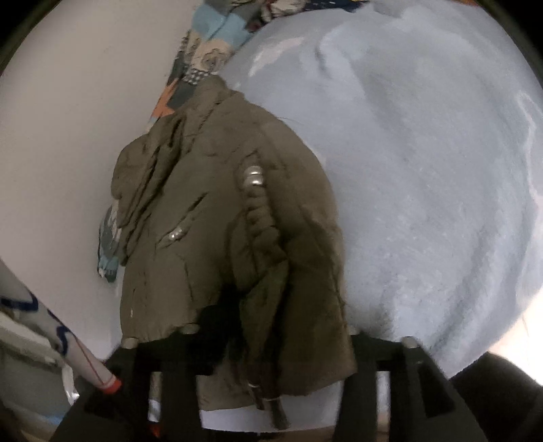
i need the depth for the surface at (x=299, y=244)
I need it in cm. about 10.0 centimetres
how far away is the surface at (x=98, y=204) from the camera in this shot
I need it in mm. about 1146 millimetres
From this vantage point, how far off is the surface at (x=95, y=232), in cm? about 109.7 centimetres
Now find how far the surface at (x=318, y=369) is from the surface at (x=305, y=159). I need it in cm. about 11.8 centimetres
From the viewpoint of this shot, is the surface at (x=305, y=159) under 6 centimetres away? nope
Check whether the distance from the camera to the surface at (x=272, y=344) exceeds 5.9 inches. nope
